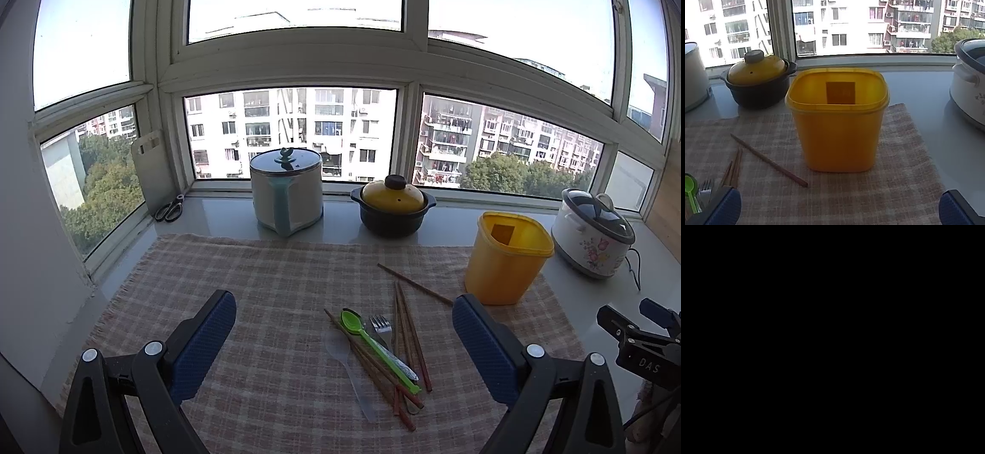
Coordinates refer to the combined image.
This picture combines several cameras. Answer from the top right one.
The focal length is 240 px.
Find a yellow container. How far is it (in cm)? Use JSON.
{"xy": [838, 120], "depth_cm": 33.5}
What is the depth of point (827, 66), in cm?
74.8
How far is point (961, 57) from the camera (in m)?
0.465
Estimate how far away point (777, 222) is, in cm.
33.4
